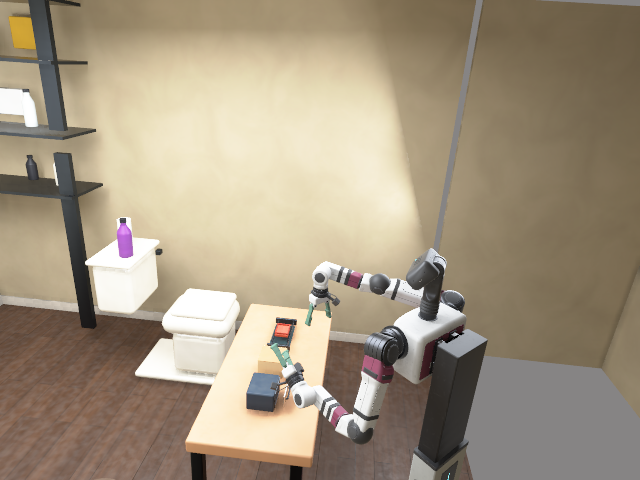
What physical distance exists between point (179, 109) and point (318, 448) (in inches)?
96.66

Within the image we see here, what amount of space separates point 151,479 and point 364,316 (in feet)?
6.228

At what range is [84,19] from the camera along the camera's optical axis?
2995 millimetres

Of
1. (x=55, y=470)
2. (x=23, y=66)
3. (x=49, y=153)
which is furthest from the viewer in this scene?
(x=49, y=153)

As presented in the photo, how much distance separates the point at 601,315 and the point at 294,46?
3044mm

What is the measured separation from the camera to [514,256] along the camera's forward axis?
10.903 feet

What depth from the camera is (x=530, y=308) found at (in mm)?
3469

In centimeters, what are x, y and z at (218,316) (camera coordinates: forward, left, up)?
(296.1, 67.9, -51.2)

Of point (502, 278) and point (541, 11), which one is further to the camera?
point (502, 278)

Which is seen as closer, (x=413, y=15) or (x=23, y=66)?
(x=413, y=15)

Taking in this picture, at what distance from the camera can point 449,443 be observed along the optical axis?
5.242 feet

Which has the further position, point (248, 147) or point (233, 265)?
point (233, 265)

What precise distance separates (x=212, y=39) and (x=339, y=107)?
3.149 feet

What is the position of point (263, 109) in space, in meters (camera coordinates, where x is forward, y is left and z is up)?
(3.101, 0.396, 0.914)

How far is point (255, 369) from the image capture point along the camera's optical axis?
2132mm

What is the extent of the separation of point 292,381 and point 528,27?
2.577 metres

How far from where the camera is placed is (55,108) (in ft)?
9.191

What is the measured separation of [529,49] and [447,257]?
1.500 meters

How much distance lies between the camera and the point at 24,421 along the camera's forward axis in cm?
273.2

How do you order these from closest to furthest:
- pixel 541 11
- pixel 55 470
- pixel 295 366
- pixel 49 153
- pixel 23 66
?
pixel 295 366 → pixel 55 470 → pixel 541 11 → pixel 23 66 → pixel 49 153

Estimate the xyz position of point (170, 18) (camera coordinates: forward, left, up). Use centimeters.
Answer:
(294.1, 99.3, 147.2)

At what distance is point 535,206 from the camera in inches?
124.79

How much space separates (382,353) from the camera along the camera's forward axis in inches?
56.51
